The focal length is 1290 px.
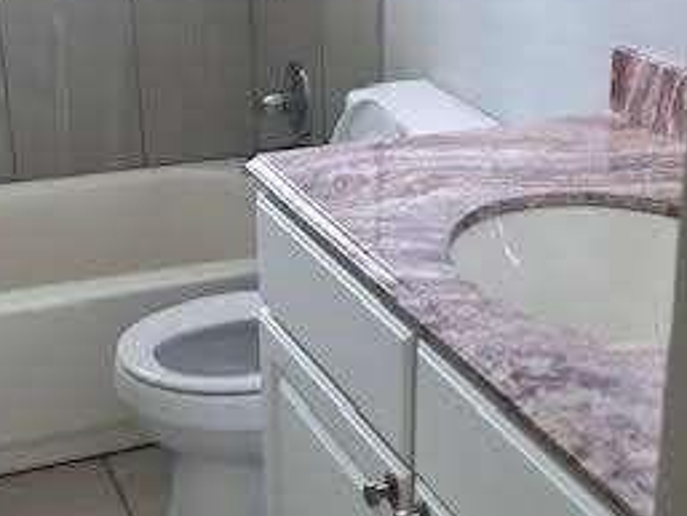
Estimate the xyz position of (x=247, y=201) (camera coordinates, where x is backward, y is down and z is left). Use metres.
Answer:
(-3.21, -0.14, 0.23)

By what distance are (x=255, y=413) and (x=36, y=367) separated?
69cm

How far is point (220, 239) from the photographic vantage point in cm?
327

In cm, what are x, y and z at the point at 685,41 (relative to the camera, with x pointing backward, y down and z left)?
(-161, -27, -43)

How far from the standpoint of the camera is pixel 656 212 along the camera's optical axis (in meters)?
1.47

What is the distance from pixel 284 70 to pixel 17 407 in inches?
41.5

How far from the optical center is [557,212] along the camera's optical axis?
1.52m

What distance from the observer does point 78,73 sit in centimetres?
324

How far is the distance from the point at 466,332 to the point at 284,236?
0.45 meters

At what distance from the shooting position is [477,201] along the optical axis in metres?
1.49

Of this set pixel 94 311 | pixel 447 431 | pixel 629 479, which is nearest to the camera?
pixel 629 479

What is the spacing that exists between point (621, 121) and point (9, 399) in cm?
143

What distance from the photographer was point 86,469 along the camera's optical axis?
2.73 meters

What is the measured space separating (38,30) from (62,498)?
117cm

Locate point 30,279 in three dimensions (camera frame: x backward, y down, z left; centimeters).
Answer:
(-318, 5, 74)

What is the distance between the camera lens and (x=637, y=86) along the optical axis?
172 centimetres

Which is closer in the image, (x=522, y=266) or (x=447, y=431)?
(x=447, y=431)

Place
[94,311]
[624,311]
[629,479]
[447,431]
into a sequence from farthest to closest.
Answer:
[94,311]
[624,311]
[447,431]
[629,479]

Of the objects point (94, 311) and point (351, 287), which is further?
point (94, 311)

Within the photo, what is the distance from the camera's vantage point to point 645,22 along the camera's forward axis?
171 centimetres

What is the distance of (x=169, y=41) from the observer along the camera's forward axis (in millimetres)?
3299

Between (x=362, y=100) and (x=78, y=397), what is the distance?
87 cm
